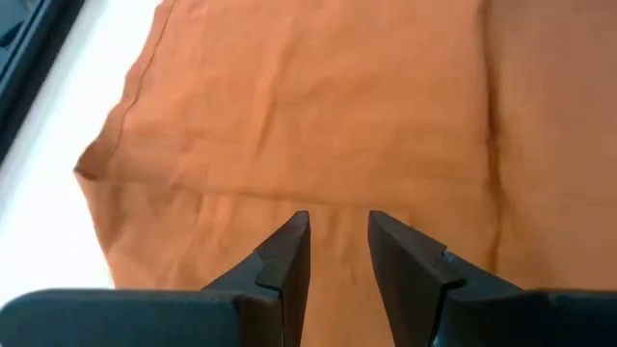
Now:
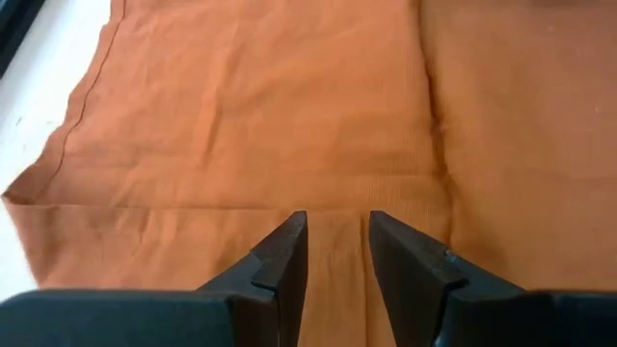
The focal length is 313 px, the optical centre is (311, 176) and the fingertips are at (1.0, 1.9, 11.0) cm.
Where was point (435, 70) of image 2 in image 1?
[497, 83]
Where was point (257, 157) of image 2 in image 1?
[310, 152]
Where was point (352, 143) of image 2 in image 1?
[405, 146]
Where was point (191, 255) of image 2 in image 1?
[244, 241]
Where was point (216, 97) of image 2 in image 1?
[270, 88]
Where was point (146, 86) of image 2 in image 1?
[200, 70]
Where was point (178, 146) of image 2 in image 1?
[232, 134]
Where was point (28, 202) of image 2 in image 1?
[94, 178]
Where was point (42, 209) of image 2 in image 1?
[107, 185]
